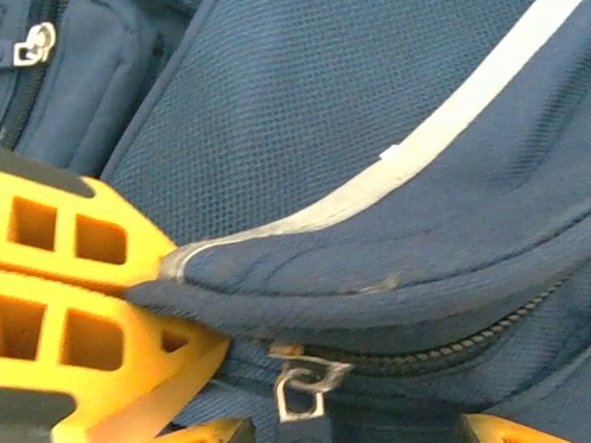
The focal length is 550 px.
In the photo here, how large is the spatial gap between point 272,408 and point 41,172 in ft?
0.199

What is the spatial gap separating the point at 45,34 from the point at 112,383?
134mm

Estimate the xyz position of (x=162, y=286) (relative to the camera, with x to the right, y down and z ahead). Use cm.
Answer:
(-2.2, 1.1, 9.3)

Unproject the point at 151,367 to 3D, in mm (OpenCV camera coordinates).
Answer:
(-23, 23, 90)

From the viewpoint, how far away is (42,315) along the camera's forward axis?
8.6 centimetres

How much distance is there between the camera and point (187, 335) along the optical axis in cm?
9.7

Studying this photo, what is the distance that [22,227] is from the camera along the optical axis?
96mm

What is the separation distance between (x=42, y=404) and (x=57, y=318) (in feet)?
0.044

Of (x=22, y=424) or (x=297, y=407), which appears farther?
(x=297, y=407)

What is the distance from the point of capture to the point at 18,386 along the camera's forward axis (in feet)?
0.252

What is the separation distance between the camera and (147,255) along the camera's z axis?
0.334 feet

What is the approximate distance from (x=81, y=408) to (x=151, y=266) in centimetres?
2.8

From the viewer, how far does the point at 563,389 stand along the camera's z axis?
0.102 m

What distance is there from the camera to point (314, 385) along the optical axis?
0.322 ft

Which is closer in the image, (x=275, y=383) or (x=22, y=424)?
(x=22, y=424)

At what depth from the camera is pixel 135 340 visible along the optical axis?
90 mm
